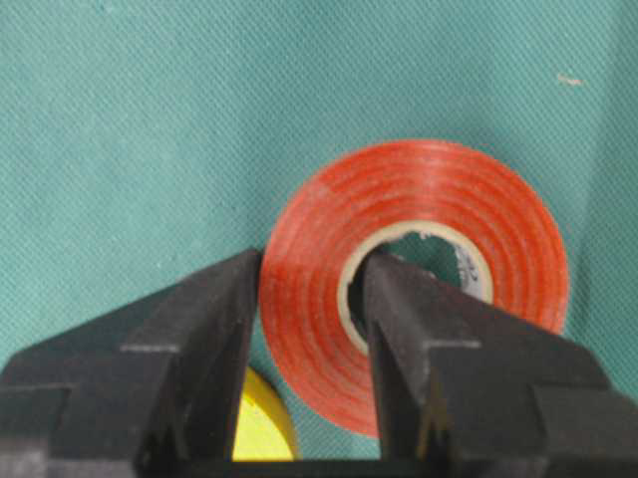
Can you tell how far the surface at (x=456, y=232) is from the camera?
~14.6 cm
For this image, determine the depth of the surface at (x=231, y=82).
~15.3 cm
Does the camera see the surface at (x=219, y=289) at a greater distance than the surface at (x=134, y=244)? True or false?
false
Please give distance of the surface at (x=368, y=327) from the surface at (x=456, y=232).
~2.9 cm
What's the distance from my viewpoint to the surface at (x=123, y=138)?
~15.5 cm
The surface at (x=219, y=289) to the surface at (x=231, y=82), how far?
~5.5 cm
